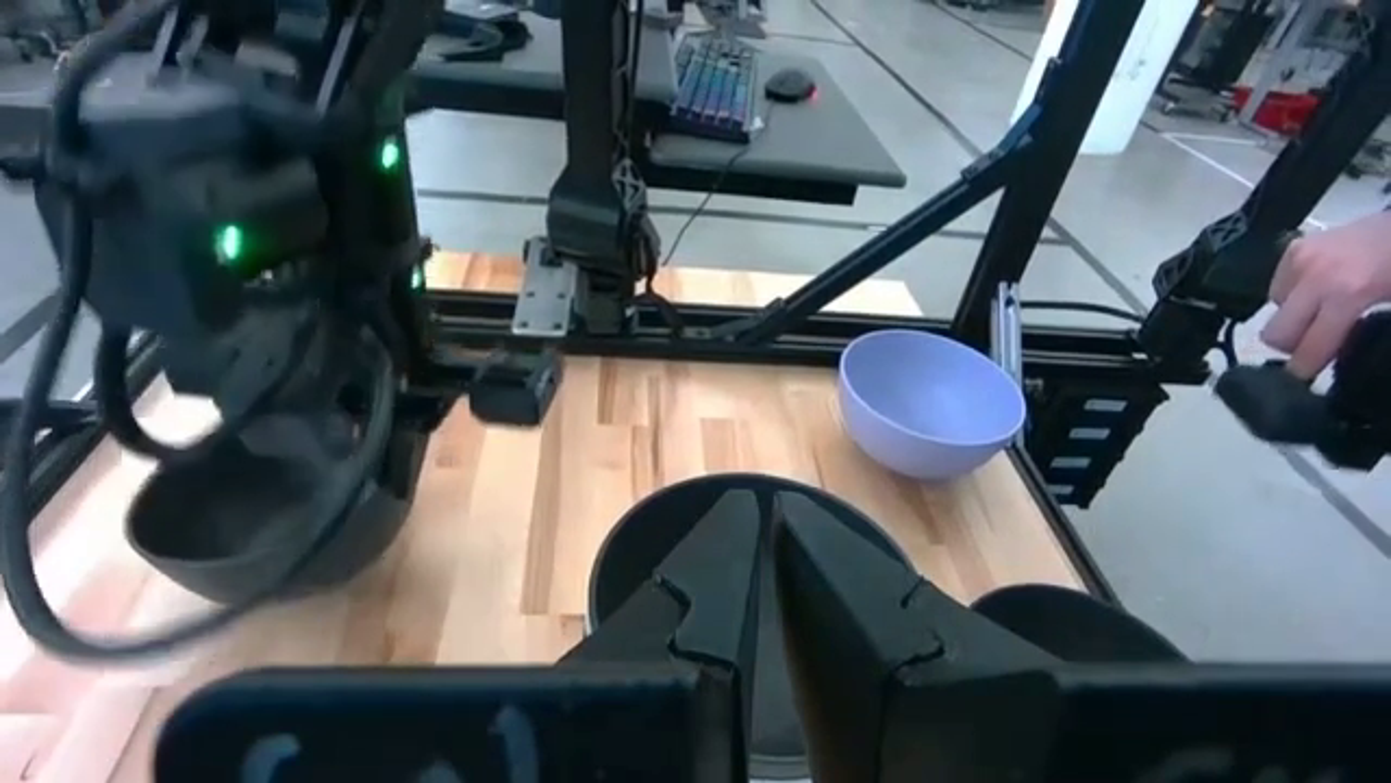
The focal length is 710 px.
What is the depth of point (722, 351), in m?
0.677
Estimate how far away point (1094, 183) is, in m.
3.325
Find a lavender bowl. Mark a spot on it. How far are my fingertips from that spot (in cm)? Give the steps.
Where the fingertips would meet: pixel (767, 521), depth ≈ 11.0 cm
Lavender bowl: pixel (929, 399), depth ≈ 62.2 cm
Ahead = object depth - fingertip depth = 62.2 - 11.0 = 51.2 cm
Right of the fingertips ≈ 19.0 cm
Down from the fingertips ≈ -1.9 cm
Straight-line distance = √(ahead² + right² + down²) = √(51.2² + 19.0² + (-1.9)²) = 54.6 cm
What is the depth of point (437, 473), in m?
0.528
